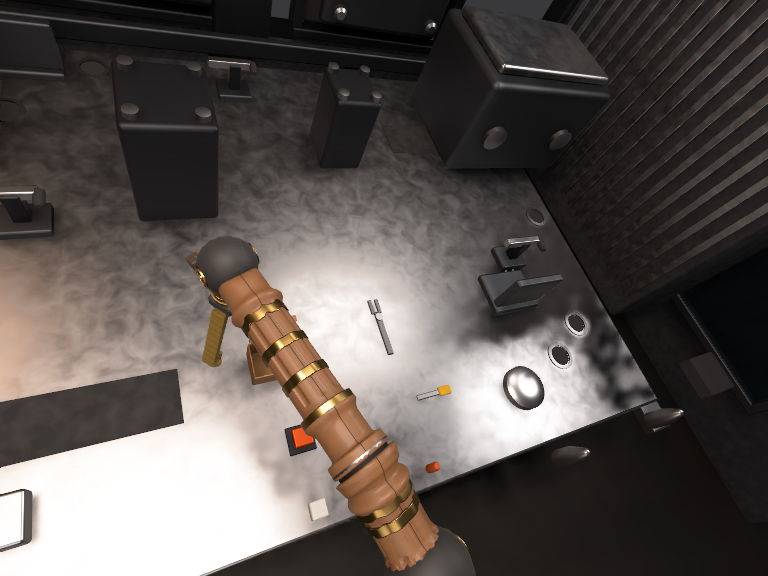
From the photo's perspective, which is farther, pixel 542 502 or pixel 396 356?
pixel 542 502

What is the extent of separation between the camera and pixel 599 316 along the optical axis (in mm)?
1676

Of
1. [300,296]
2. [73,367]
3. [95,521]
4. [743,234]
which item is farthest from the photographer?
[743,234]

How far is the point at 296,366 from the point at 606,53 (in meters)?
2.37

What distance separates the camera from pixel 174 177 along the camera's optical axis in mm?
1126

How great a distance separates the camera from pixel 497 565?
6.170 feet

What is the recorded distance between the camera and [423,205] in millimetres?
1661

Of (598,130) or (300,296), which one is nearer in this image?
(300,296)

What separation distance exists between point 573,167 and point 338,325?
5.999ft

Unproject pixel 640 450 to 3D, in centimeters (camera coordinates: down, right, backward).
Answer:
(93.5, 147.6, -244.0)

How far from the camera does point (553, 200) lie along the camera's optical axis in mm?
2555

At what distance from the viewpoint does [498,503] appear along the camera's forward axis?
201.9 centimetres

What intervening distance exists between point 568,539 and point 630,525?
40.8 cm

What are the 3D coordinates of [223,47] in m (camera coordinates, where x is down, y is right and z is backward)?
(-1.002, -0.669, -1.767)

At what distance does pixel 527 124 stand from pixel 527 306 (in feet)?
2.45

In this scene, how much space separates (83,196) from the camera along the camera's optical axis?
1224 millimetres

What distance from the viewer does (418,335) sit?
4.464ft

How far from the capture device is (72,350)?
1022mm

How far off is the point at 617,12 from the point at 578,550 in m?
2.61

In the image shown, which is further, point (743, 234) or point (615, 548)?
point (615, 548)

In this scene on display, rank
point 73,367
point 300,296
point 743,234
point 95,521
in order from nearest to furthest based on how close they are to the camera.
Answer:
point 95,521, point 73,367, point 300,296, point 743,234

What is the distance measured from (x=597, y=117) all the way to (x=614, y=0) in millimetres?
535

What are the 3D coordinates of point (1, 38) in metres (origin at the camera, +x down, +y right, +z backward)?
(-0.736, -1.128, -1.250)
